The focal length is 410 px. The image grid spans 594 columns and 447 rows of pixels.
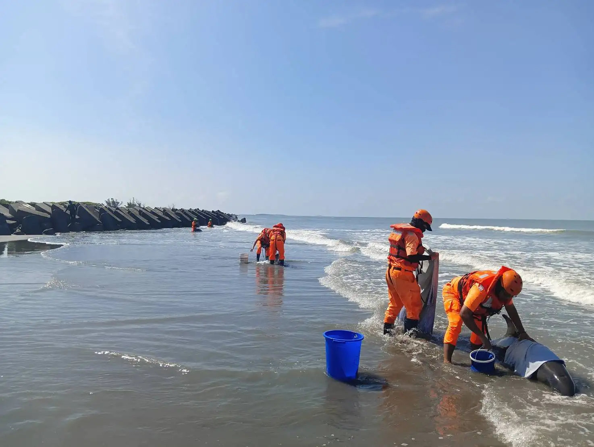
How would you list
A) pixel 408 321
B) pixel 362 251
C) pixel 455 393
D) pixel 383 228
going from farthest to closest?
pixel 383 228, pixel 362 251, pixel 408 321, pixel 455 393

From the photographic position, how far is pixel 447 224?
3147 inches

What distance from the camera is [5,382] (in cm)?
394

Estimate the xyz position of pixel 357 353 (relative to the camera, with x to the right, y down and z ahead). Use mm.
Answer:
(635, 1361, 4254)

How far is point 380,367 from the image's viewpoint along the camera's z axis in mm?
4762

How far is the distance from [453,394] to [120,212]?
120 ft

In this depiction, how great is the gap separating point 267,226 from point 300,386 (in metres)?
58.5

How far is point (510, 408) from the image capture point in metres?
3.79

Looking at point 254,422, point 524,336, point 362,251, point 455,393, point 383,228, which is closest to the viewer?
point 254,422

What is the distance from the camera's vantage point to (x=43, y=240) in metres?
21.4

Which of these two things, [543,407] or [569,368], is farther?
[569,368]

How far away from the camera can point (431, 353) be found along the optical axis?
5355 millimetres

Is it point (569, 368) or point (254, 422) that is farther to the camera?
point (569, 368)

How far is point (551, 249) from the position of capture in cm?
2273

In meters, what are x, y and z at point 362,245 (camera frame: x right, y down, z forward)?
(3.98, 1.35, 24.50)

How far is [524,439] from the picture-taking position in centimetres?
325

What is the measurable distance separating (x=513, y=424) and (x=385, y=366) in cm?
156

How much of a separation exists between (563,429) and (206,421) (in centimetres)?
301

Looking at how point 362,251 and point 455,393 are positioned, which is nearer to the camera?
point 455,393

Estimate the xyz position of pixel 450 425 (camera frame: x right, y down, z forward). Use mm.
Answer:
(1315, 1729, 3475)

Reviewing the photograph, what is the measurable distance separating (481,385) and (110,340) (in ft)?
14.9

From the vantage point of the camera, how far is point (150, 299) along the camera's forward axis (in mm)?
7992

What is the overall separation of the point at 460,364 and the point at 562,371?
1061mm
